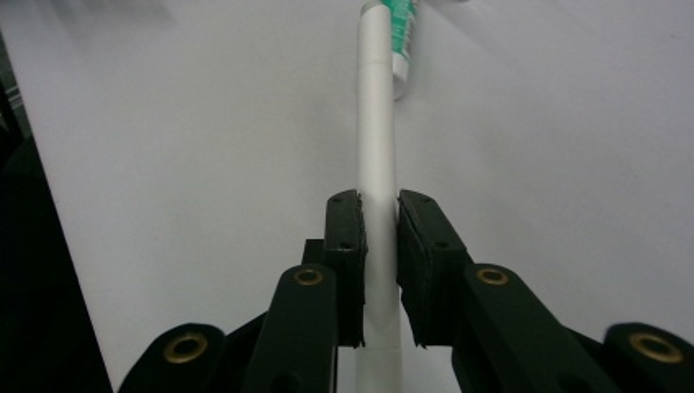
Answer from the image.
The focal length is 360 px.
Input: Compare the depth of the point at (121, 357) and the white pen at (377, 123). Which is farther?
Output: point at (121, 357)
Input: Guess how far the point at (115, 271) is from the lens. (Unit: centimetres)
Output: 18.6
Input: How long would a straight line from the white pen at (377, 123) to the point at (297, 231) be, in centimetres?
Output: 10.2
